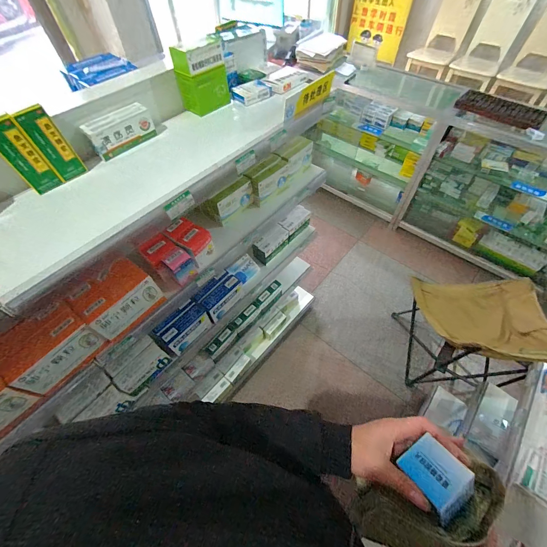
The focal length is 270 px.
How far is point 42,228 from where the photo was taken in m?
0.53

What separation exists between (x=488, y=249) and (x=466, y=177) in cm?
47.5

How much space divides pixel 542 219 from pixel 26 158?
87.90 inches

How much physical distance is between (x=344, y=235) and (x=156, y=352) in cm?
161.2

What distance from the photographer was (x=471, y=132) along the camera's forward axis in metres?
1.51

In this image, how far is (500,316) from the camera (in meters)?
1.27

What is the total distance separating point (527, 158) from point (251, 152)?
161.1 centimetres

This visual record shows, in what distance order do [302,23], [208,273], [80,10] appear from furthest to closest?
[302,23]
[80,10]
[208,273]

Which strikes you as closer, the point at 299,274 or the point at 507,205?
the point at 299,274

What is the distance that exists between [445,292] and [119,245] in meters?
1.36

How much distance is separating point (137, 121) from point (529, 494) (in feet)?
4.23

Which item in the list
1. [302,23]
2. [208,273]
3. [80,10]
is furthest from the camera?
[302,23]

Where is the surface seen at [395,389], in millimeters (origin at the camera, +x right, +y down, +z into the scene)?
(653, 623, 1453)

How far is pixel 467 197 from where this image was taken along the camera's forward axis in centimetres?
169.4

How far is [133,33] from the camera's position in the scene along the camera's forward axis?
1.51 m

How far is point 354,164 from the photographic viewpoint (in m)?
1.99

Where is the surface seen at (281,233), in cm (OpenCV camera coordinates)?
(3.0, -15.3, 102.9)

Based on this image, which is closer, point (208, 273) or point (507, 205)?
point (208, 273)

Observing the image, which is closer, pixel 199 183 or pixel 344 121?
pixel 199 183

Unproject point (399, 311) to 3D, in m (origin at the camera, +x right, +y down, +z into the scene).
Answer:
(0.757, 0.227, 1.633)

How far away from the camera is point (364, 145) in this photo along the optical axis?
1912 millimetres

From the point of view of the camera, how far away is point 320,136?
231.0 centimetres

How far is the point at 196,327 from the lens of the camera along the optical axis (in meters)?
0.87
